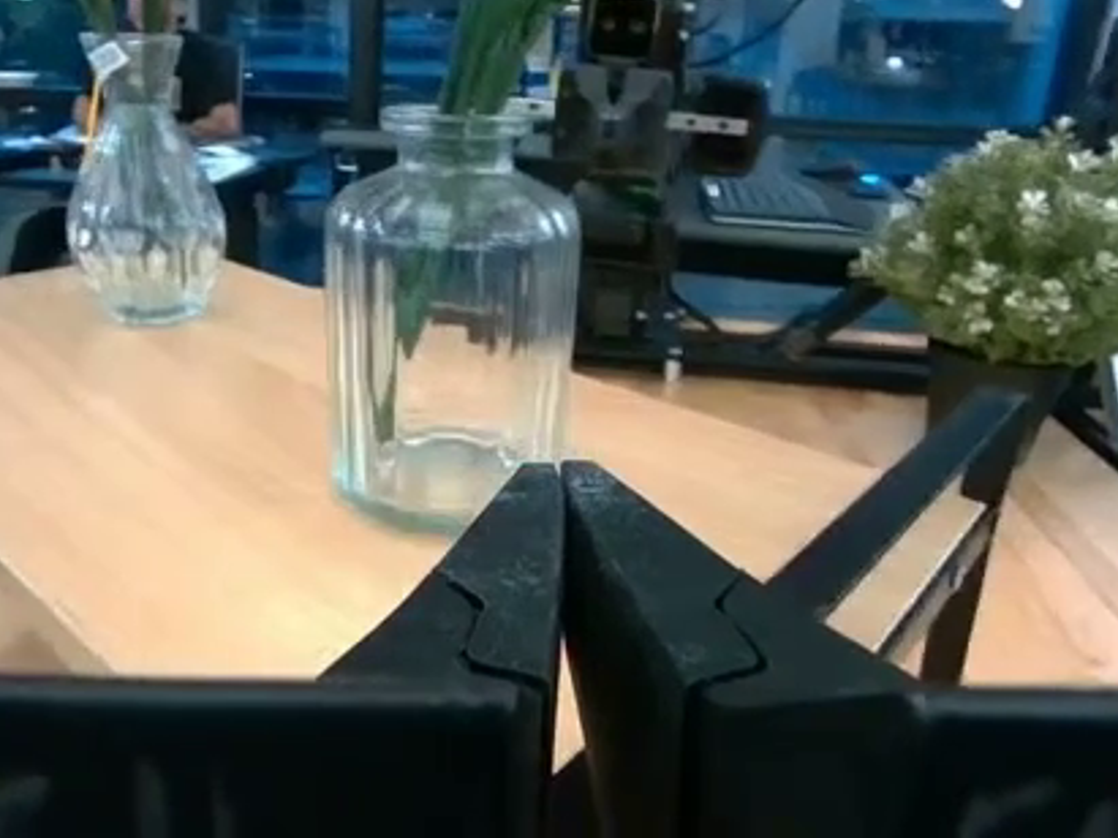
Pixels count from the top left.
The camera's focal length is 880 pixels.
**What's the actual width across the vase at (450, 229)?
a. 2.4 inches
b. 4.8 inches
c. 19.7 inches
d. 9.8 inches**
a

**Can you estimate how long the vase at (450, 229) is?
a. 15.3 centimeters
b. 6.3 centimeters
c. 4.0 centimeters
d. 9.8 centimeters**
d

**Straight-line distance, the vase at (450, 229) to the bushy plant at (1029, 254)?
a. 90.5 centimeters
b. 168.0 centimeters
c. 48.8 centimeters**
c

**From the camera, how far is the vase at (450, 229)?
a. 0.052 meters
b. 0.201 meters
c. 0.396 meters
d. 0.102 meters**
b

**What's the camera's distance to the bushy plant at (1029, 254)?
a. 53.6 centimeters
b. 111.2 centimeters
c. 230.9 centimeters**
a

